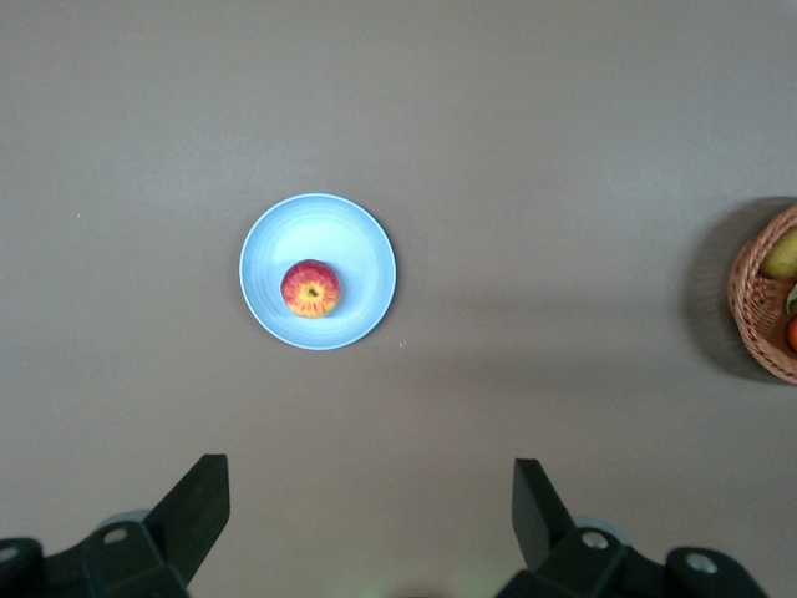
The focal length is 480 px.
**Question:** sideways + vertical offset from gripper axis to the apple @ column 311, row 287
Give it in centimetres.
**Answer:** Left 9.8 centimetres and up 4.6 centimetres

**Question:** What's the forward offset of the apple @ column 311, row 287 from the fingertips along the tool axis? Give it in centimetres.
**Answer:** Around 41.7 centimetres

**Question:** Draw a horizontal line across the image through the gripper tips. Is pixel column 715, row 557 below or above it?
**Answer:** Below

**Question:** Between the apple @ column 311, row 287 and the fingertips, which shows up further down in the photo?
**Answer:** The fingertips

